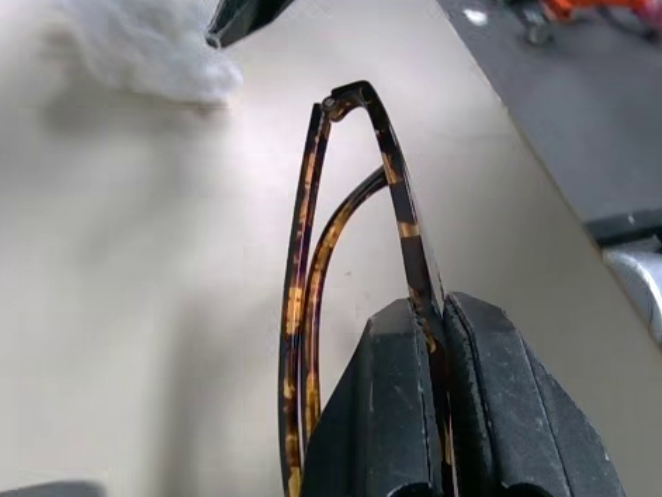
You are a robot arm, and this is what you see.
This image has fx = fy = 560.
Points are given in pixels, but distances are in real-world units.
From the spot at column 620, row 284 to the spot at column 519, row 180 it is 5.7 cm.
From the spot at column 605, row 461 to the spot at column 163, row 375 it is 12.5 cm.
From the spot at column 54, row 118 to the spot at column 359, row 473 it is 20.4 cm.
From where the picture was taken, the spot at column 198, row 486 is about 14.0 cm away.
